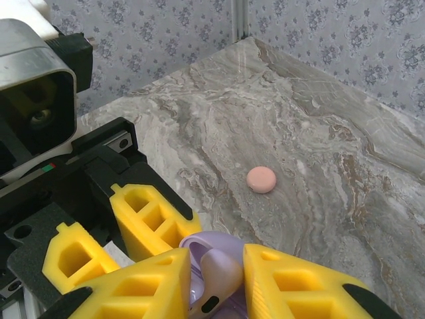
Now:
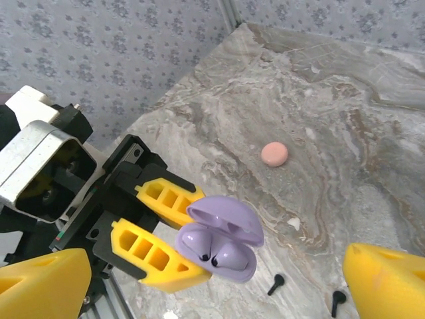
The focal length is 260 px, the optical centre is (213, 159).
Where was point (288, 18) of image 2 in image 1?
[297, 46]
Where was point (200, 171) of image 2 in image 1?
[174, 176]
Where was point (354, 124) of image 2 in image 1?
[347, 170]
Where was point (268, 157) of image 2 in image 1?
[254, 181]
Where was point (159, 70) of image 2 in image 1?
[151, 56]
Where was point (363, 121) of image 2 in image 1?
[355, 169]
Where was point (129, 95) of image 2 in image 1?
[111, 71]
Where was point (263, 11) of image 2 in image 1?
[275, 32]
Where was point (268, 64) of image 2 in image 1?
[269, 84]
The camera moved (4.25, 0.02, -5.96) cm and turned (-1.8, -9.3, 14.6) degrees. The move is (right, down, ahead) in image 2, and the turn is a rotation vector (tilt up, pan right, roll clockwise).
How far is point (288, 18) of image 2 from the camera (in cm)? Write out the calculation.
Match in image 1: (297, 46)
Lens distortion: small
With the camera's turn undone = (297, 46) rotated by (1.8, 9.3, -14.6) degrees = (312, 4)
Disparity in x = 312 - 288 = 24 px
Pixels from centre = 312 - 213 = 99 px
Depth = (focal length * move right - pixels from centre * move ahead) / disparity = (260 * 4.25 - 99 * (-5.96)) / 24 = (1105 - (-590.04)) / 24 = 1695.04 / 24 = 70.6 cm
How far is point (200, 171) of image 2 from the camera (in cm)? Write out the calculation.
Match in image 1: (174, 176)
Lens distortion: small
With the camera's turn undone = (174, 176) rotated by (1.8, 9.3, -14.6) degrees = (221, 172)
Disparity in x = 221 - 200 = 21 px
Pixels from centre = 221 - 213 = 8 px
Depth = (focal length * move right - pixels from centre * move ahead) / disparity = (260 * 4.25 - 8 * (-5.96)) / 21 = (1105 - (-47.68)) / 21 = 1152.68 / 21 = 54.9 cm
